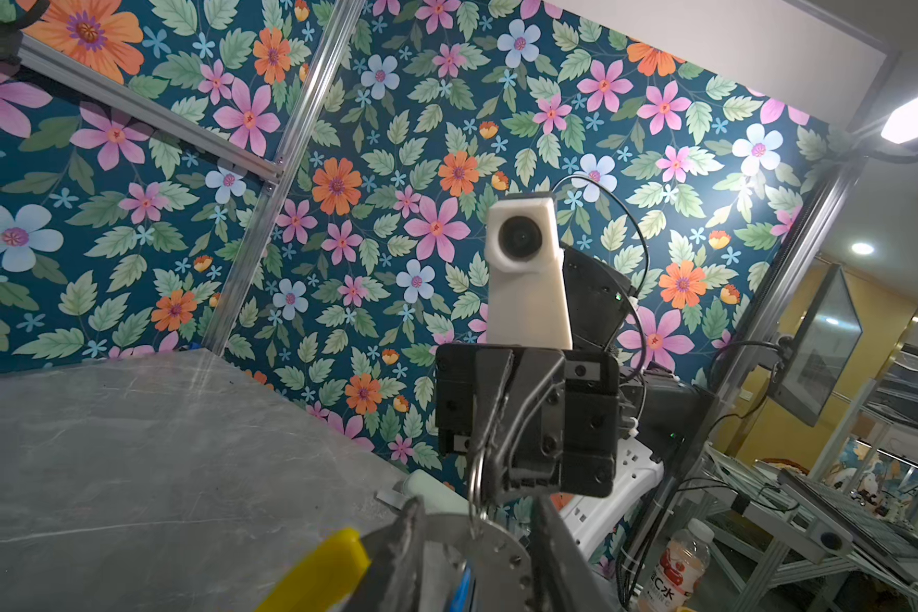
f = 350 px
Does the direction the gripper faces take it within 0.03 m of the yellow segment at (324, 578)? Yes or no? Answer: No
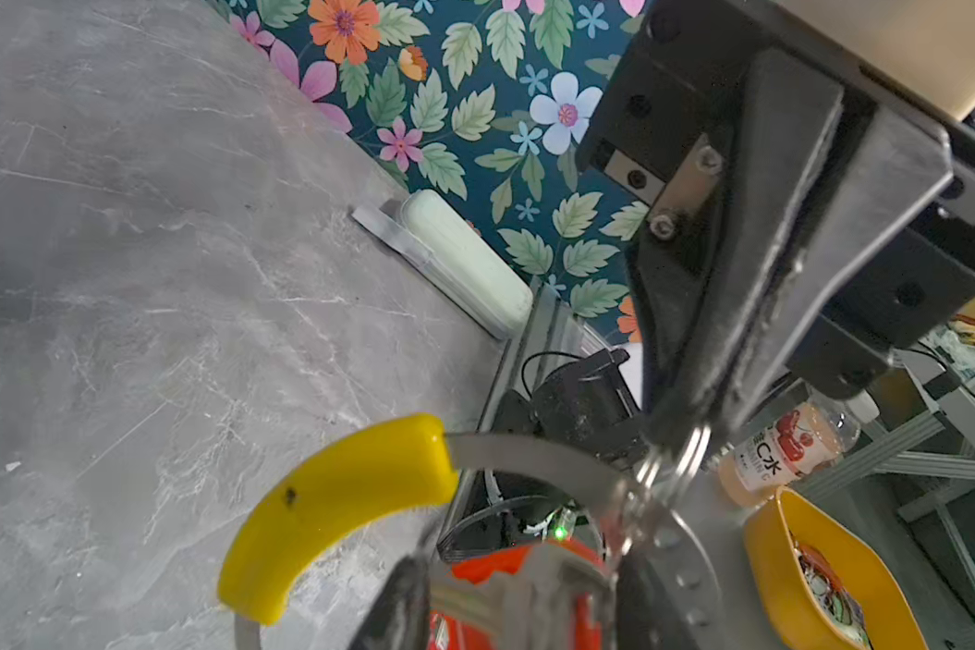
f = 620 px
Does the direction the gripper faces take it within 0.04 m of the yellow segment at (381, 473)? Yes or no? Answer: Yes
